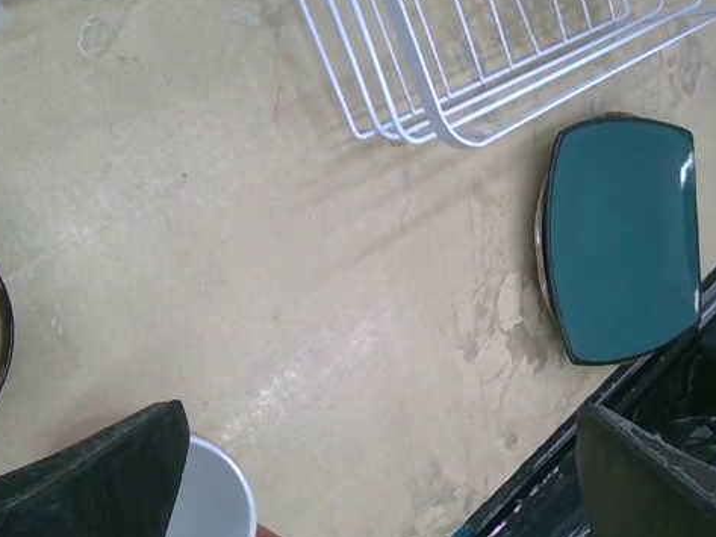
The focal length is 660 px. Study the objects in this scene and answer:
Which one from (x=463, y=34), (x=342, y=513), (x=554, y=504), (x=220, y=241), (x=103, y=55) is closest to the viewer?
(x=103, y=55)

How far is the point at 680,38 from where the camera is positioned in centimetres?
57.4

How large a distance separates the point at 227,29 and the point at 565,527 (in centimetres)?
42.9

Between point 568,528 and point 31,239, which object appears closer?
point 31,239

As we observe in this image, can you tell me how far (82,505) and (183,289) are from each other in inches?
10.12

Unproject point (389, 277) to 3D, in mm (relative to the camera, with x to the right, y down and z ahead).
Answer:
(21, 6, 419)

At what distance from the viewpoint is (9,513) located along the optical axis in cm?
8.6

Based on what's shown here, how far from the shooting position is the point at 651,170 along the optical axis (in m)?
0.510

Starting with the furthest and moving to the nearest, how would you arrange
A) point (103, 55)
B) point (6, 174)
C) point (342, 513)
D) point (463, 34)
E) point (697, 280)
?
point (697, 280) > point (463, 34) > point (342, 513) > point (103, 55) > point (6, 174)

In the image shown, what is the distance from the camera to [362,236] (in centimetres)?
40.9

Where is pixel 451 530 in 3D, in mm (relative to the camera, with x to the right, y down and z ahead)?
(66, 185, 446)

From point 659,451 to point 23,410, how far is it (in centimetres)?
29.8

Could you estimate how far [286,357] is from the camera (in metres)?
0.383

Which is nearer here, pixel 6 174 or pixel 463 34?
pixel 6 174

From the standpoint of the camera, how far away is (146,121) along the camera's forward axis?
1.131 ft

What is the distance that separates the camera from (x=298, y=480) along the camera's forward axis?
0.387 m

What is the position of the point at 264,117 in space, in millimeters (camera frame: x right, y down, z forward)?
(-52, -84, 377)

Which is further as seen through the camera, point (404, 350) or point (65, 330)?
point (404, 350)

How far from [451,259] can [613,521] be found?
336 millimetres

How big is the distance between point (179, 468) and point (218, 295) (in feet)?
0.732

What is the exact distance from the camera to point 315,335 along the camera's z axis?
15.47 inches

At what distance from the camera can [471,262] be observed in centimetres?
45.4

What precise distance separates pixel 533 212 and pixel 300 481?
25.7 centimetres
